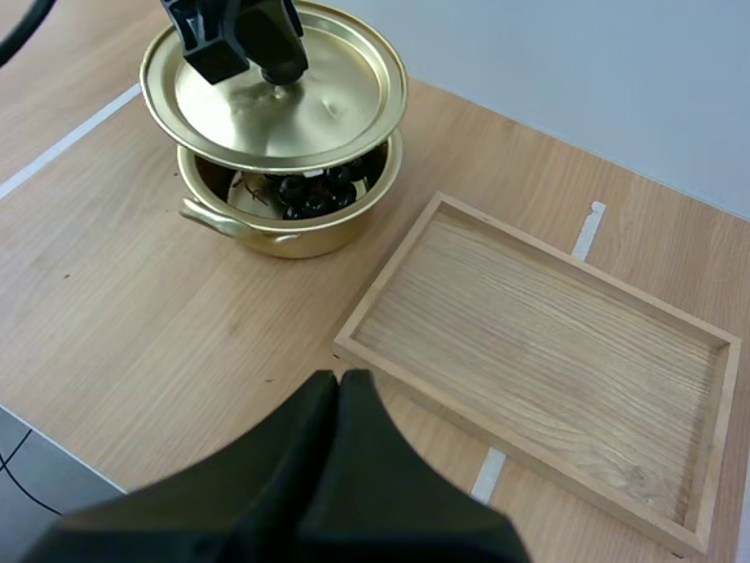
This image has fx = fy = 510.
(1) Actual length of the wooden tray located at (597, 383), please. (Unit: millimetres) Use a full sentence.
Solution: The maximum extent of the wooden tray located at (597, 383) is roughly 261 mm.
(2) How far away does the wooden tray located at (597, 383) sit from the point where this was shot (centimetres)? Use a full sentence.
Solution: The camera is separated from the wooden tray located at (597, 383) by 36.4 cm.
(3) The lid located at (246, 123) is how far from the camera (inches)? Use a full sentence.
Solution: Along the camera's viewing axis, the lid located at (246, 123) is 12.4 in out.
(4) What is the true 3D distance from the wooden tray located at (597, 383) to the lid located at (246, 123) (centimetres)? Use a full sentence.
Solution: The distance from the wooden tray located at (597, 383) to the lid located at (246, 123) is 30.0 cm.
